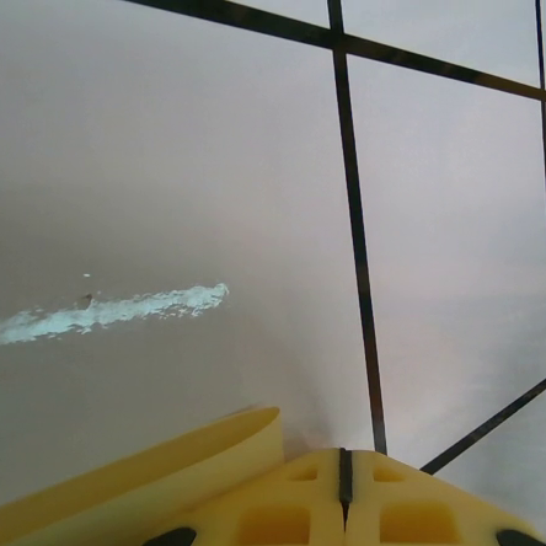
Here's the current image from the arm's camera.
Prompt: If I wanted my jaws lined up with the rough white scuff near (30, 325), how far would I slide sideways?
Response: 4.0 cm to the left.

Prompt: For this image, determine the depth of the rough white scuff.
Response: 6.1 cm.

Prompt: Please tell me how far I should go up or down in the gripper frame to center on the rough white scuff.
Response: 4.2 cm up.

